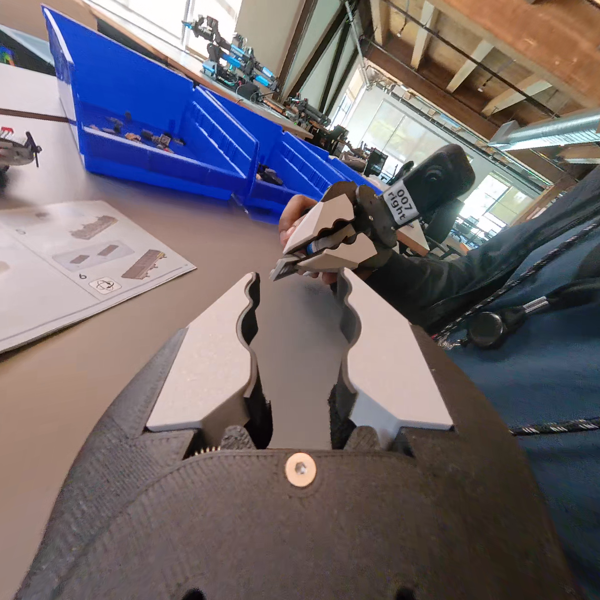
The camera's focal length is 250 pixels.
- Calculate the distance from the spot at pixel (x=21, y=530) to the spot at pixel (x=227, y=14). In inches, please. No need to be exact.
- The distance is about 188 in.
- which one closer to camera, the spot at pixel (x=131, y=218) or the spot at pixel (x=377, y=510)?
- The spot at pixel (x=377, y=510) is the nearer one.
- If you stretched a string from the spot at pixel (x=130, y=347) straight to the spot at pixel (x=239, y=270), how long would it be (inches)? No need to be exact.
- Best guess: 6 in.
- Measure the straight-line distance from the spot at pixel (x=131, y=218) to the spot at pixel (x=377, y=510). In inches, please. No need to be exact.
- Estimated: 13 in.
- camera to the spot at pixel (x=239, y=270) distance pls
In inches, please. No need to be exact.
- The camera is 12 in from the spot at pixel (x=239, y=270).
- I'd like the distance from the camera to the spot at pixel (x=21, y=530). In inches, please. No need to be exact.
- The depth is 4 in.
